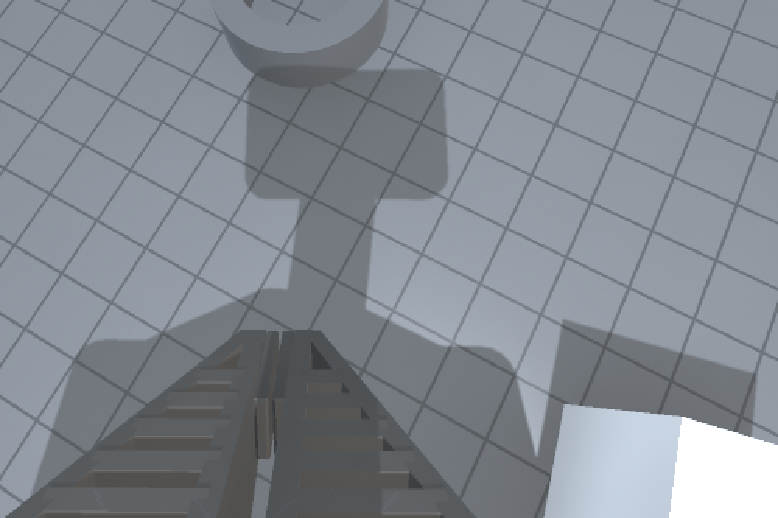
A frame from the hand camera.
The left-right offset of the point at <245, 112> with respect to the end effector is 1.5 centimetres left.
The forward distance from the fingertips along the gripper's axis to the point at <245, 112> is 6.8 centimetres.
